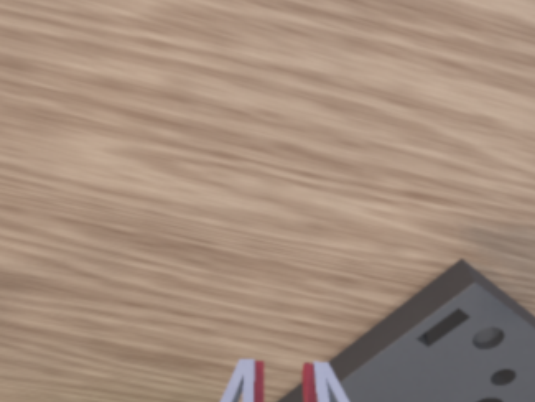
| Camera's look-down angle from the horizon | 59° |
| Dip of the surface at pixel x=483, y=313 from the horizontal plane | 0° |
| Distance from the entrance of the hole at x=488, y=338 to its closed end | 0.5 centimeters |
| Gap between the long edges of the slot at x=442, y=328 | 0.9 centimeters |
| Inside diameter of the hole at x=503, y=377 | 1.3 centimeters |
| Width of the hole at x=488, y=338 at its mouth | 1.6 centimeters |
